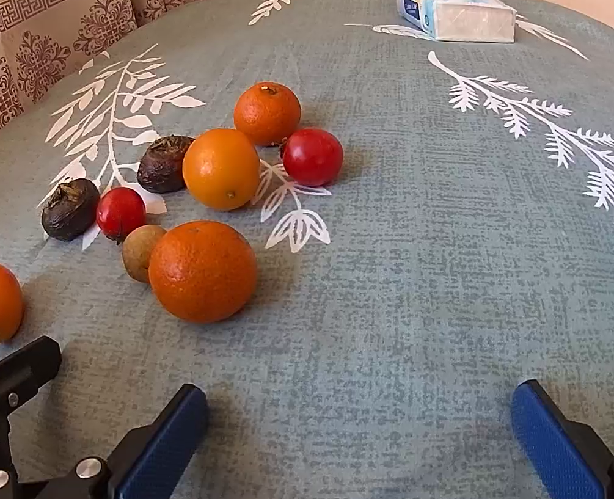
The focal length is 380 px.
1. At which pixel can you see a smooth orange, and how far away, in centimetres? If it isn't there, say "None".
221,167, 16cm
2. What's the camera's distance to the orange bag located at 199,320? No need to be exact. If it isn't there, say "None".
None
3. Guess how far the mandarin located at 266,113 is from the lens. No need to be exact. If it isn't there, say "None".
20cm.
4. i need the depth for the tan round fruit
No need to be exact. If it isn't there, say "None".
14cm.
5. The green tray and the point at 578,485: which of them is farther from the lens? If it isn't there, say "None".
None
